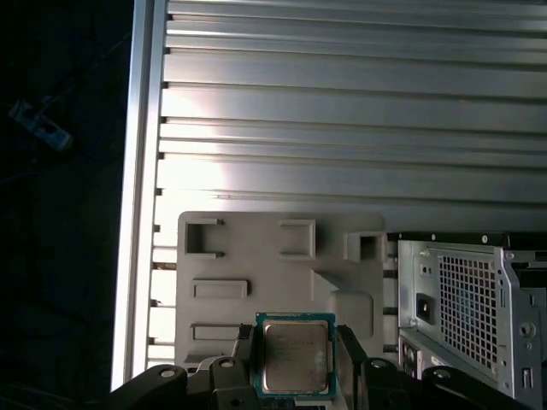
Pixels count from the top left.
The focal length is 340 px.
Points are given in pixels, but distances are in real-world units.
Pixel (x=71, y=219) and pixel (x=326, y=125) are 1143mm apart.
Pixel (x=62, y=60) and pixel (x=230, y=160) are 1247mm apart.
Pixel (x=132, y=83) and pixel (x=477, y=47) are 393mm apart.
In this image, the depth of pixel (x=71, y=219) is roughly 1199mm.
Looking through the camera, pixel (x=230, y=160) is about 372mm away.
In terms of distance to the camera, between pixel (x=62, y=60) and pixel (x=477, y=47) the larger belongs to pixel (x=62, y=60).
